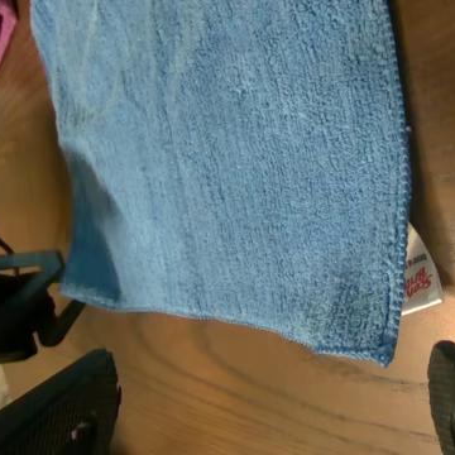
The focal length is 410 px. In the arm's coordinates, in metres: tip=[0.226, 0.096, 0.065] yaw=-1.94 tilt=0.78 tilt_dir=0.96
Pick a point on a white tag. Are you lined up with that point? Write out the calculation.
White tag: at (424, 286)
Going straight down, the gripper lands at: (396, 294)
Error right in the picture ≈ 0.004 m
Error up in the picture ≈ 0.001 m
Picture right, in the arm's axes = (cos(yaw), sin(yaw)) = (cos(-1.94), sin(-1.94)) = (-0.361, -0.933)
Picture up, in the arm's axes = (-sin(yaw), cos(yaw)) = (0.933, -0.361)
Move = error right × picture right + error up × picture up = 0.004 × (-0.361, -0.933) + 0.001 × (0.933, -0.361) = (-0.001, -0.004) m
Target = tip + move = (0.226, 0.096) + (-0.001, -0.004) = (0.225, 0.092) m
Distance to move = √((-0.001)² + (-0.004)²) = 0.004 m
Lined up (within 0.02 m)? 0.004 < 0.02, so yes
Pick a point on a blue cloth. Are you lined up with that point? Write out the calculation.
Blue cloth: at (226, 99)
Going straight down, the gripper lands at: (396, 294)
Error right in the picture ≈ -0.100 m
Error up in the picture ≈ 0.066 m
Picture right, in the arm's axes = (cos(yaw), sin(yaw)) = (cos(-1.94), sin(-1.94)) = (-0.361, -0.933)
Picture up, in the arm's axes = (-sin(yaw), cos(yaw)) = (0.933, -0.361)
Move = error right × picture right + error up × picture up = -0.100 × (-0.361, -0.933) + 0.066 × (0.933, -0.361) = (0.098, 0.069) m
Target = tip + move = (0.226, 0.096) + (0.098, 0.069) = (0.324, 0.165) m
Distance to move = √(0.098² + 0.069²) = 0.120 m
Lined up (within 0.02 m)? 0.120 ≥ 0.02, so no
